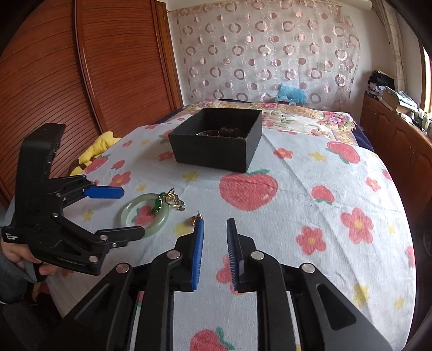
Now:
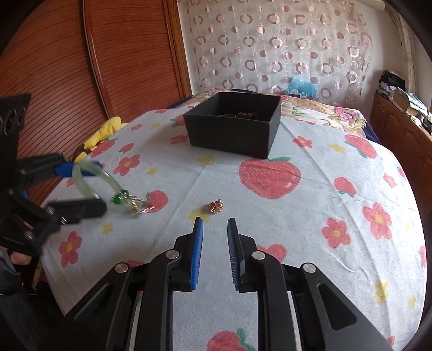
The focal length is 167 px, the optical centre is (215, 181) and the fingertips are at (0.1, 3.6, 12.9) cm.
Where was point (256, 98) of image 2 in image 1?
[237, 114]
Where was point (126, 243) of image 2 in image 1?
[120, 253]
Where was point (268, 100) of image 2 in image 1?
[249, 115]
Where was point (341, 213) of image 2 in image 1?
[318, 221]
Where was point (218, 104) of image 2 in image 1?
[203, 119]
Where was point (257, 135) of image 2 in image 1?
[236, 151]
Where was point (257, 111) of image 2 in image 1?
[238, 127]
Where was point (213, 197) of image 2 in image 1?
[194, 211]
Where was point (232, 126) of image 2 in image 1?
[212, 143]
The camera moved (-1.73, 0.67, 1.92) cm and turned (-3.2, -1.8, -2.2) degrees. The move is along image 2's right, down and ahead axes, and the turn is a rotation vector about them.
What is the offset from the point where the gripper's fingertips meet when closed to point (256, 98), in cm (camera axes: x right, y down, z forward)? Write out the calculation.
Match in image 1: (237, 114)
Lens distortion: too large to triangulate
Estimated depth ≈ 27.7 cm
Right of the camera ≈ 7.6 cm
Down from the camera ≈ -15.5 cm
Offset = (right, down, depth) − fingertips = (7.6, -15.5, 27.7) − (0.1, 3.6, 12.9) = (7.5, -19.1, 14.8) cm
Between the fingers? no
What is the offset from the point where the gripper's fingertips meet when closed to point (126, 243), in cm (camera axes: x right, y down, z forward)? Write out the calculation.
Match in image 1: (120, 253)
Lens distortion: too large to triangulate
Estimated depth ≈ 15.3 cm
Right of the camera ≈ -9.7 cm
Down from the camera ≈ 6.7 cm
Offset = (right, down, depth) − fingertips = (-9.7, 6.7, 15.3) − (0.1, 3.6, 12.9) = (-9.8, 3.1, 2.4) cm
Between the fingers? no
